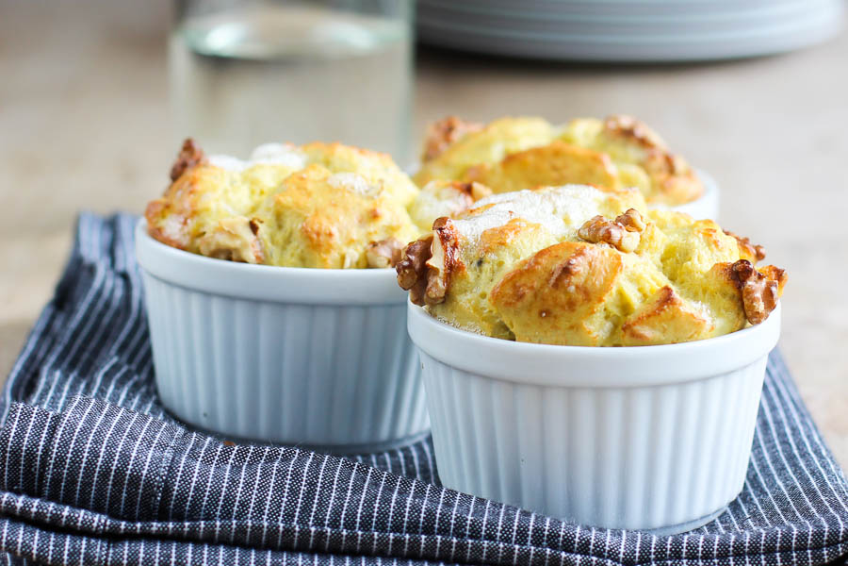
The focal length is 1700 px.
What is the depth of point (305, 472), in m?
0.42
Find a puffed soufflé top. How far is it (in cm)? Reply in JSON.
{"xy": [586, 270], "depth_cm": 41.0}
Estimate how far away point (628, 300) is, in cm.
41.1
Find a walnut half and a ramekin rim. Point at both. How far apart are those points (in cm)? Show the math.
Walnut half: at (430, 264), depth ≈ 42.1 cm
Ramekin rim: at (591, 356), depth ≈ 40.3 cm
Offset across the image ≈ 4.4 cm
Depth offset = 42.1 - 40.3 = 1.8 cm
Distance = √(offset across the image² + depth offset²) = √(4.4² + 1.8²) = 4.8 cm
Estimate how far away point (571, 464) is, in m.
0.42
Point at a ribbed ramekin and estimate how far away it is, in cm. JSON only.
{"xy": [595, 423], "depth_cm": 41.3}
